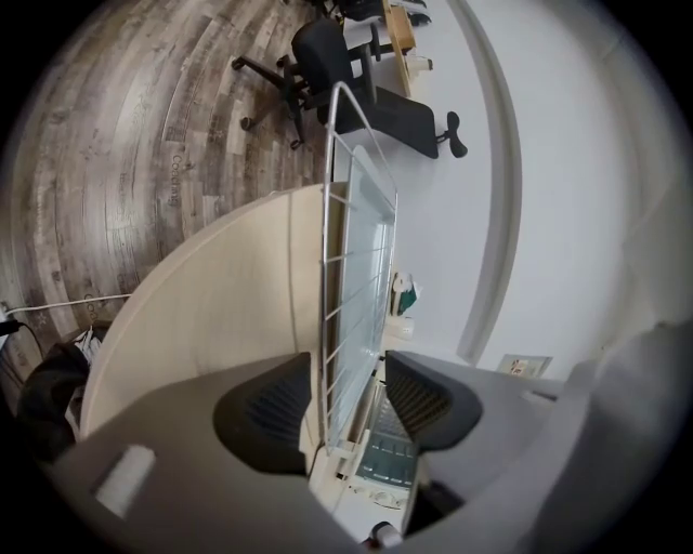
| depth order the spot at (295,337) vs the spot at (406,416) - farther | The spot at (295,337). |
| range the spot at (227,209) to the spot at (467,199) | 1.409m. |
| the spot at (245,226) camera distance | 0.060m. |
